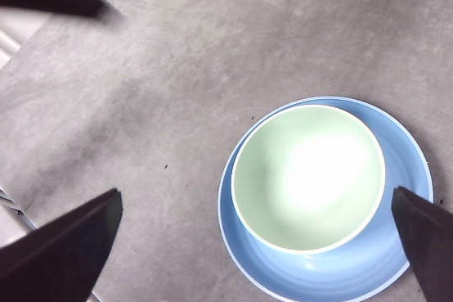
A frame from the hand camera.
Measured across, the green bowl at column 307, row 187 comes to 13cm.
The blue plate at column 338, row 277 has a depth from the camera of 32cm.
